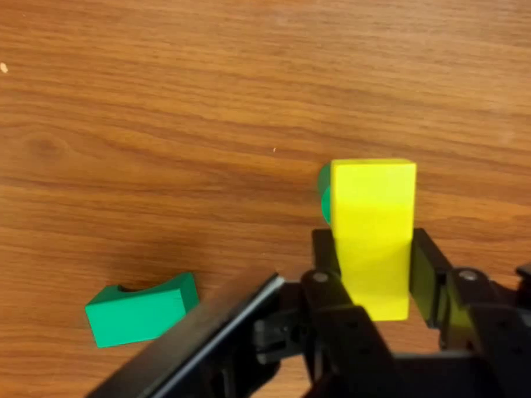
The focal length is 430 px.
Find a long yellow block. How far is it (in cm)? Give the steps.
Pixel: (373, 204)
Endpoints: (334, 237), (411, 241)
Apparent size = √((411 − 334)² + (241 − 237)²) = 77 px
Real size ≈ 2.9 cm
Depth = focal length × real size ÷ apparent size = 430 × 2.9 ÷ 77 = 16.2 cm
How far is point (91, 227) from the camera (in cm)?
28.0
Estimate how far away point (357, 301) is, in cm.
16.3
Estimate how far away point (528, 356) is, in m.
0.088
